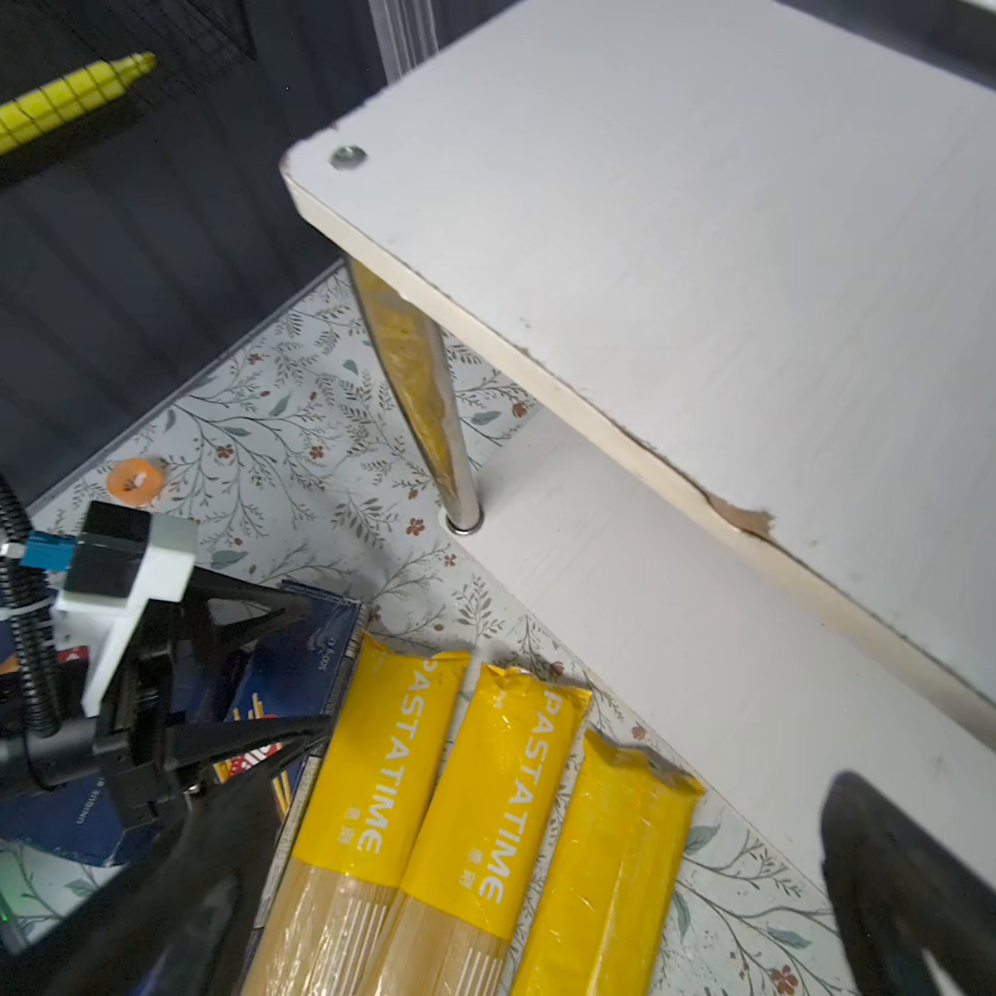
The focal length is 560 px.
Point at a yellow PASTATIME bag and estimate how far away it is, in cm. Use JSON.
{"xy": [634, 800], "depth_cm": 39.3}
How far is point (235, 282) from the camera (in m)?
0.615
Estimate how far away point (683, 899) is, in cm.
38.9
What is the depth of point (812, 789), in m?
0.358
